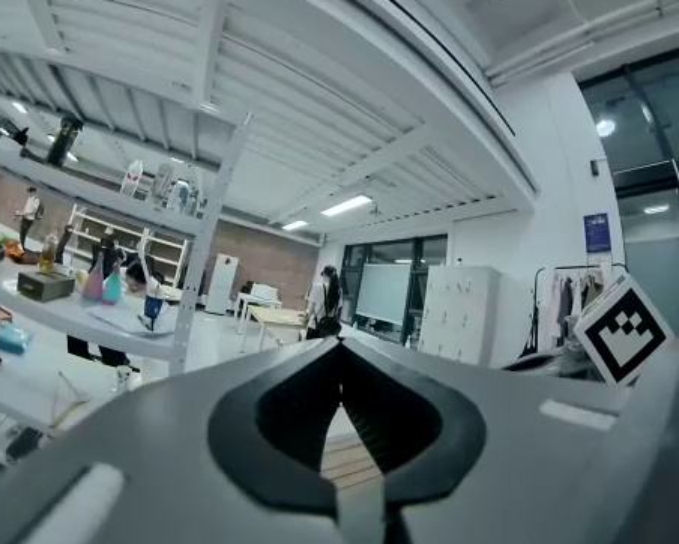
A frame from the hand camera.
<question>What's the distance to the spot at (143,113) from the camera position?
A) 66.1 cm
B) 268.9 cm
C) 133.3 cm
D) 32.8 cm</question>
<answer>A) 66.1 cm</answer>
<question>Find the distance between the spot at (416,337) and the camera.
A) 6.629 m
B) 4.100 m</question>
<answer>B) 4.100 m</answer>
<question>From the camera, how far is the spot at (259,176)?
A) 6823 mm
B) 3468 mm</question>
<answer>B) 3468 mm</answer>
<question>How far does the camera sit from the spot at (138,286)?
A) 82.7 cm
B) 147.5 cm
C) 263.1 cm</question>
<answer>B) 147.5 cm</answer>
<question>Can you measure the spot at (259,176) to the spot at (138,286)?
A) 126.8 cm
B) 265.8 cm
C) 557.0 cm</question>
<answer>B) 265.8 cm</answer>
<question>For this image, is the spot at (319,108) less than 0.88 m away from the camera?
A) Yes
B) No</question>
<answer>B) No</answer>
